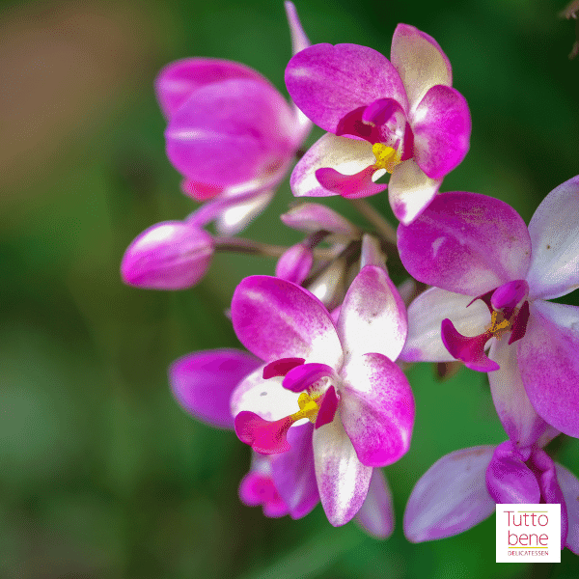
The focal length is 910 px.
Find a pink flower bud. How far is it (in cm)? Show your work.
Location: (168, 257)
Endpoints: (121, 270), (213, 243)
Size in pixels = √((213 − 121)² + (270 − 243)²) = 96 px
Real size ≈ 1.9 cm
Distance = focal length × real size ÷ size in pixels = 910 × 1.9 ÷ 96 = 18.0 cm
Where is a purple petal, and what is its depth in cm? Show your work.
Location: (465, 244)
Endpoints: (399, 243), (530, 244)
Size in pixels = √((530 − 399)² + (244 − 243)²) = 131 px
Real size ≈ 2.0 cm
Distance = focal length × real size ÷ size in pixels = 910 × 2.0 ÷ 131 = 13.9 cm
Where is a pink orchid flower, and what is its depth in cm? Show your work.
Location: (326, 381)
Endpoints: (295, 285), (359, 509)
Size in pixels = √((359 − 295)² + (509 − 285)²) = 233 px
Real size ≈ 3.6 cm
Distance = focal length × real size ÷ size in pixels = 910 × 3.6 ÷ 233 = 14.1 cm
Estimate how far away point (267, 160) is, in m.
0.180
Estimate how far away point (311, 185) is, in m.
0.145
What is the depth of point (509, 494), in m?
0.139
